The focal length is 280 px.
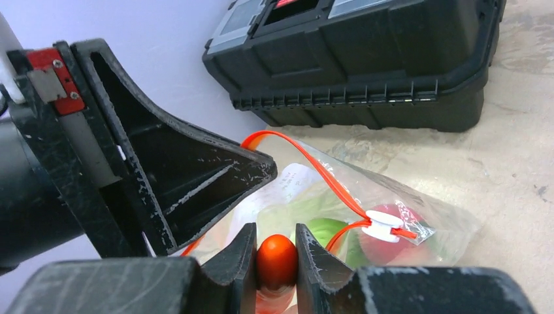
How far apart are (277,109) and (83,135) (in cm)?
43.3

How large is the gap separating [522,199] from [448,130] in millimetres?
117

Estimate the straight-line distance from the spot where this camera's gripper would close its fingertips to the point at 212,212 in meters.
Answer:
0.039

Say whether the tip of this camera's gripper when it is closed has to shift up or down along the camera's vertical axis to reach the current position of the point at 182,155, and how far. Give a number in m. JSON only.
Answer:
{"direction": "up", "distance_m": 0.038}

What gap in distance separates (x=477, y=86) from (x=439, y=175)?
121 millimetres

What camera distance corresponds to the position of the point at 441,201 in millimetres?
345

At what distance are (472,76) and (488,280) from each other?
1.034ft

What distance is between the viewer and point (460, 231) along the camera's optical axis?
1.022 feet

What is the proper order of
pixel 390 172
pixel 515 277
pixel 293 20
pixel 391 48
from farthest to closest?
1. pixel 390 172
2. pixel 293 20
3. pixel 391 48
4. pixel 515 277

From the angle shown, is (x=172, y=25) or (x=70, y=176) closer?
(x=70, y=176)

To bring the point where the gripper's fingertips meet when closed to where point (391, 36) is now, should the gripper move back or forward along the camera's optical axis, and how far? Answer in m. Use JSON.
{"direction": "forward", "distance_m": 0.132}

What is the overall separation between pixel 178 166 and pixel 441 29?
0.253 m

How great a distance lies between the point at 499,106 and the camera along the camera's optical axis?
359 mm

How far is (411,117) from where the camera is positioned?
0.382 m

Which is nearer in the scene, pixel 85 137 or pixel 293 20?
pixel 85 137

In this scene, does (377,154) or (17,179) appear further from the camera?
(377,154)

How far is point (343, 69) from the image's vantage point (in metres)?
0.350

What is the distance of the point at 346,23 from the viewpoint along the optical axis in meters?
0.293

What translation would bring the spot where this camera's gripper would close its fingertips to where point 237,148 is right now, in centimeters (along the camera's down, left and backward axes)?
(-4.3, 2.3, -1.6)

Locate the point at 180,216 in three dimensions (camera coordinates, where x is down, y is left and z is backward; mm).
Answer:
(28, 52, -144)

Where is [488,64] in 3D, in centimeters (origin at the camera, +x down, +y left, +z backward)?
(-9.7, -21.0, -28.3)

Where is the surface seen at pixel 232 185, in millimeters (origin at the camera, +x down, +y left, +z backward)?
(15, 29, -166)

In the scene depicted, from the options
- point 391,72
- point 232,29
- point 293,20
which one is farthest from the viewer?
point 232,29

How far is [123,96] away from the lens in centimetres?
11.1

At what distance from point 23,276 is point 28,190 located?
89mm

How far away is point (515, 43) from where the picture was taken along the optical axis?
386 millimetres

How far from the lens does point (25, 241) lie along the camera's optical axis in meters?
0.104
